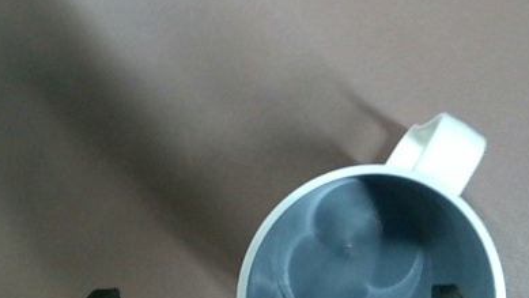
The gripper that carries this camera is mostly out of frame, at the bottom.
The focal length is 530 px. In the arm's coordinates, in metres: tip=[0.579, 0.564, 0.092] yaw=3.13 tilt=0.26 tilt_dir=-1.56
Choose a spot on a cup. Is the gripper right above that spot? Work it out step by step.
Cup: at (344, 260)
Spot straight below the gripper: (289, 258)
Offset right in the image ≈ 0.025 m
Offset up in the image ≈ -0.002 m
Image right, in the arm's axes = (cos(yaw), sin(yaw)) = (cos(3.13), sin(3.13)) = (-1.000, 0.012)
Image up, in the arm's axes = (-sin(yaw), cos(yaw)) = (-0.012, -1.000)
Move = offset right × image right + offset up × image up = 0.025 × (-1.000, 0.012) + (-0.002) × (-0.012, -1.000) = (-0.025, 0.002) m
Target = tip + move = (0.579, 0.564) + (-0.025, 0.002) = (0.554, 0.566) m
Distance to move = √((-0.025)² + 0.002²) = 0.025 m
Lined up (within 0.02 m)? 0.025 ≥ 0.02, so no
